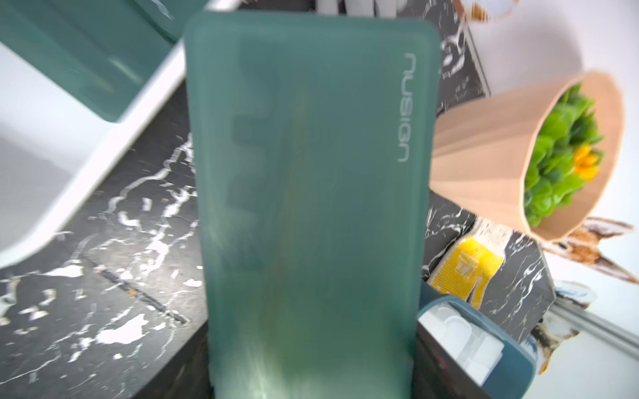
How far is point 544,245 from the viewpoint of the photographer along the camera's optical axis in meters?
0.449

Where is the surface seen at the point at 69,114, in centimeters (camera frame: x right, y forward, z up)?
(-18.6, 17.0, 5.8)

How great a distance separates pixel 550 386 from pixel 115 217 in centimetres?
83.0

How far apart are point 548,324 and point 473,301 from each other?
1.162 ft

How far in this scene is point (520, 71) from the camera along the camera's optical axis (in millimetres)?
290

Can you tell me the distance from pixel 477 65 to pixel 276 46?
1.113 feet

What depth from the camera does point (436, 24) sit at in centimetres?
25.1

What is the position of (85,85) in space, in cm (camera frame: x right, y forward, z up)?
(-15.6, 15.3, 7.1)

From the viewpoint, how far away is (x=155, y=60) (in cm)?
16.0

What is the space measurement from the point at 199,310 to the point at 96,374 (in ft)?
0.348

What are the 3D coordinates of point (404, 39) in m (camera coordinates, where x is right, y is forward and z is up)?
(0.025, 0.061, 0.040)

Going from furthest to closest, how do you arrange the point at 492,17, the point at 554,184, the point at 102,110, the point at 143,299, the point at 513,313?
the point at 513,313 > the point at 492,17 > the point at 143,299 > the point at 554,184 > the point at 102,110

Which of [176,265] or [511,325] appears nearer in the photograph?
[176,265]

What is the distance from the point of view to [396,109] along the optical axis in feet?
0.206

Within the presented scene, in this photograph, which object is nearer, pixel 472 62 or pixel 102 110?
pixel 102 110

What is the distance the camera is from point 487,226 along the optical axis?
343 millimetres

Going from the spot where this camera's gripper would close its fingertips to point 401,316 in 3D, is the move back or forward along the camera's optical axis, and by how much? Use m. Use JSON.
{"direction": "back", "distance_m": 0.025}

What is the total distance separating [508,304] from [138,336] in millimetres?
604

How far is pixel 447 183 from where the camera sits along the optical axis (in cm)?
24.1

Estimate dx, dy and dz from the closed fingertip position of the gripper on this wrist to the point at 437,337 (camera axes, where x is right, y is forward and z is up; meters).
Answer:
(0.160, 0.189, -0.121)

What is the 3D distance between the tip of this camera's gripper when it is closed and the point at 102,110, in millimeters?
193

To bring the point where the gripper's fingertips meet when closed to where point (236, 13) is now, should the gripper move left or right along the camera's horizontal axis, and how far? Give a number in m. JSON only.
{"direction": "left", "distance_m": 0.020}

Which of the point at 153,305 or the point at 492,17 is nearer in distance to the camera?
the point at 153,305

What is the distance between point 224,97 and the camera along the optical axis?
6.1 centimetres

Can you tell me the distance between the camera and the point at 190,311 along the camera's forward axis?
0.233m

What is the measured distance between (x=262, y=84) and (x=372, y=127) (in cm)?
3.3

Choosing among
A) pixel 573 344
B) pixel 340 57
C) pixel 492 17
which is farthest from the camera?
pixel 573 344
